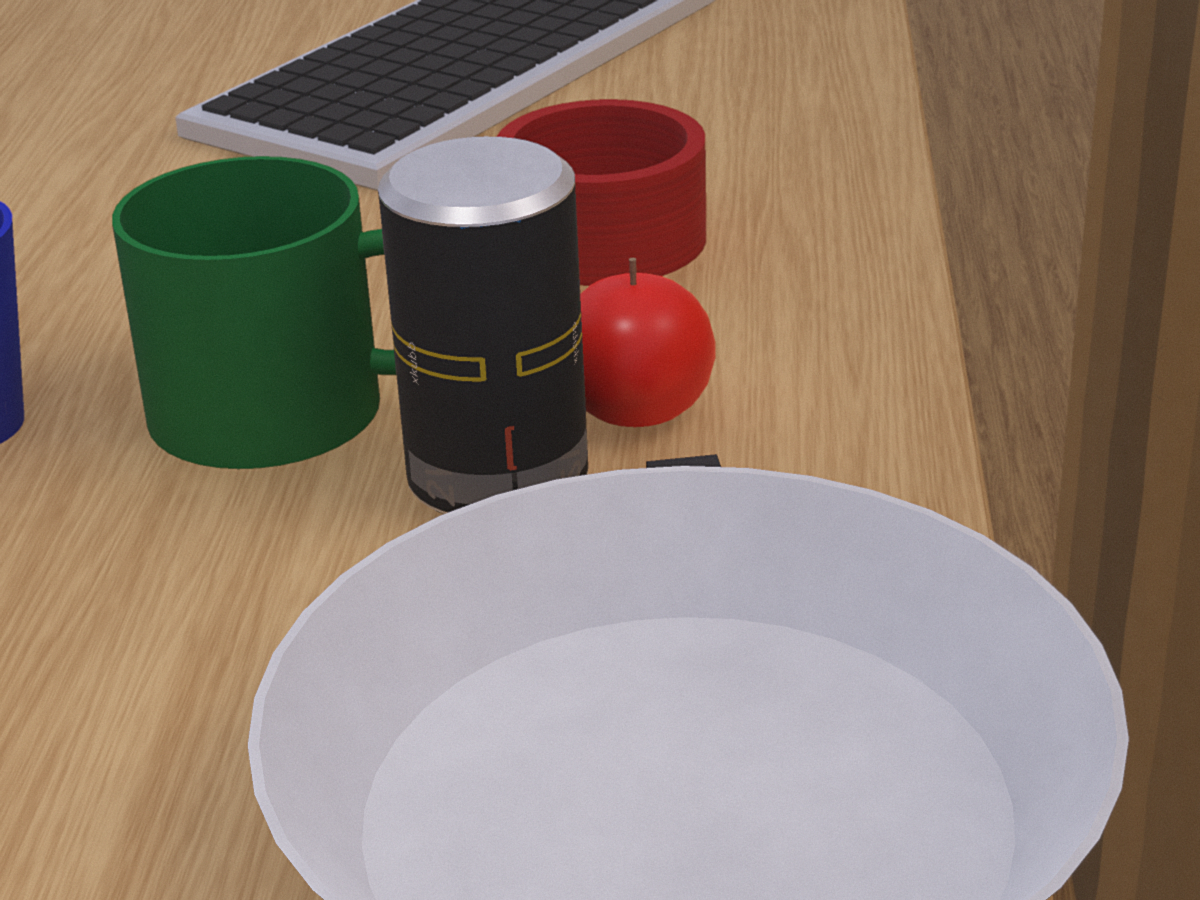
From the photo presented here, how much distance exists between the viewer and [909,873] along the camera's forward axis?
579mm

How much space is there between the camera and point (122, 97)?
1.11 metres

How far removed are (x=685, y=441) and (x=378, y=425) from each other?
11.8cm

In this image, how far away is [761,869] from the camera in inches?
22.95

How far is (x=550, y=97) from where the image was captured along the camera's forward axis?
3.557 feet

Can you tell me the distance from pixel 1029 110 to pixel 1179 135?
6.713 feet

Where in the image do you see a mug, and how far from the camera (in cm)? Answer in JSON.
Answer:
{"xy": [254, 318], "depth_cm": 75.1}

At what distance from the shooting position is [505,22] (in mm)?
1136

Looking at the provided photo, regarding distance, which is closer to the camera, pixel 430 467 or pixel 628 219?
pixel 430 467

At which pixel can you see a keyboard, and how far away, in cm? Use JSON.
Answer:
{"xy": [423, 79], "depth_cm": 106.6}

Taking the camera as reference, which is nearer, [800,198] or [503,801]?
[503,801]

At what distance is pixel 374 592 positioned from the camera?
645mm

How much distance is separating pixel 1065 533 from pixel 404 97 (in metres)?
1.07

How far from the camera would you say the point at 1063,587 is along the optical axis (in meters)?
1.96

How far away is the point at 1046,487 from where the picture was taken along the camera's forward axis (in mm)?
2450

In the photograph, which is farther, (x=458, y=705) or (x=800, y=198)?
(x=800, y=198)

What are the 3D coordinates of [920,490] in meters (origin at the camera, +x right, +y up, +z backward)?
(0.114, -0.014, -0.753)

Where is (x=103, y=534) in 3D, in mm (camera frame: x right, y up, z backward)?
(-176, -30, -748)

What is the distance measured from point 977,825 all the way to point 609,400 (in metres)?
0.24
